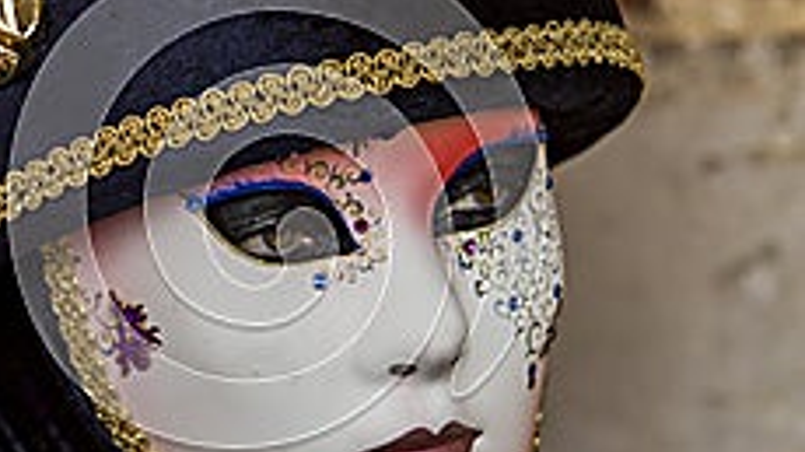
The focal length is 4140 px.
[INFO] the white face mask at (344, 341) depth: 130 centimeters
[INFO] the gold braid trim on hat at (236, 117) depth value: 129 centimeters
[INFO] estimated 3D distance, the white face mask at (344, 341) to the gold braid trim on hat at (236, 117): 8 centimeters
